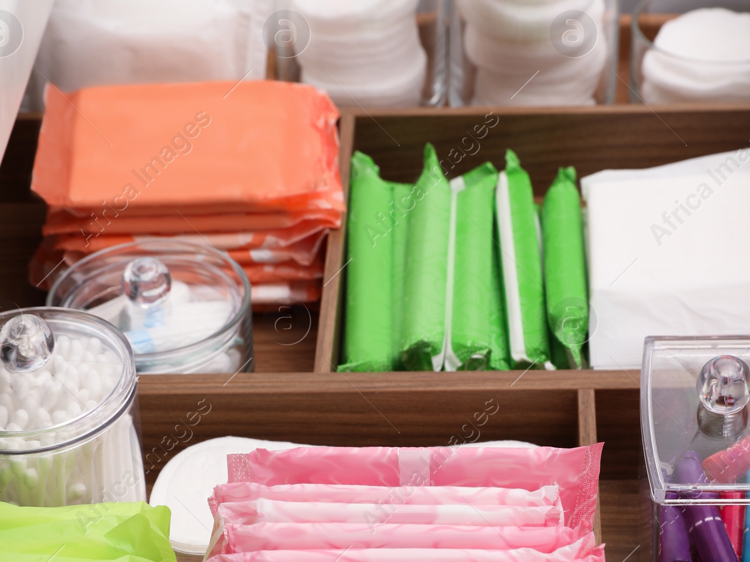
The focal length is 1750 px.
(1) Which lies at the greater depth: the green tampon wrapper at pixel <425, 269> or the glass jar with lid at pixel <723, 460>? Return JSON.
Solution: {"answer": "green tampon wrapper"}
